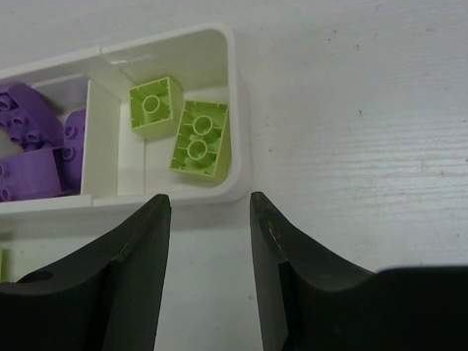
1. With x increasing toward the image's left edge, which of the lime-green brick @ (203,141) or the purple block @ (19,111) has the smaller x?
the lime-green brick
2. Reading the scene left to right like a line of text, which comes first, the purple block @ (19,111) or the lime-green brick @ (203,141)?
the purple block
